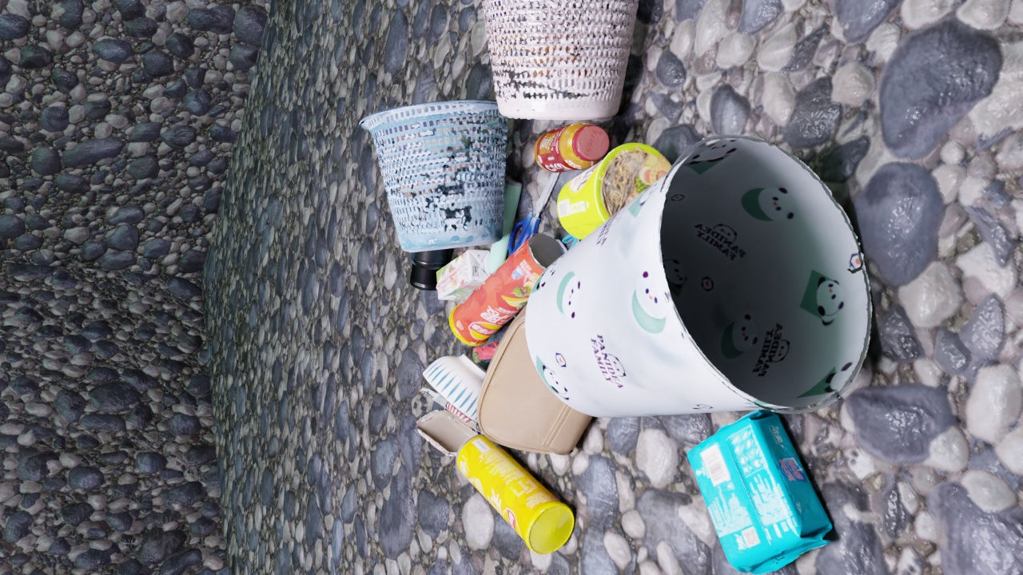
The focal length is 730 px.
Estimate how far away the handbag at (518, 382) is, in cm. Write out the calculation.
Edges: (503, 333), (573, 449)
True span across the line of sight ≈ 16.8 cm
Span in the image = √((573 − 503)² + (449 − 333)²) = 135 px
Depth = focal length × true span ÷ span in the image = 730 × 16.8 ÷ 135 = 90.8 cm
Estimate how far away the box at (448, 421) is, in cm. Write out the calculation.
Edges: (420, 389), (477, 434)
True span across the line of sight ≈ 11.8 cm
Span in the image = √((477 − 420)² + (434 − 389)²) = 73 px
Depth = focal length × true span ÷ span in the image = 730 × 11.8 ÷ 73 = 118.0 cm
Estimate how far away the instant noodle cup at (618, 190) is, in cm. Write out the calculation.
Edges: (559, 222), (655, 148)
True span across the line of sight ≈ 14.1 cm
Span in the image = √((655 − 559)² + (222 − 148)²) = 121 px
Depth = focal length × true span ÷ span in the image = 730 × 14.1 ÷ 121 = 85.1 cm
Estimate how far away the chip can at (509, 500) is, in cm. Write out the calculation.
Edges: (469, 439), (563, 544)
True span across the line of sight ≈ 19.5 cm
Span in the image = √((563 − 469)² + (544 − 439)²) = 141 px
Depth = focal length × true span ÷ span in the image = 730 × 19.5 ÷ 141 = 101.0 cm
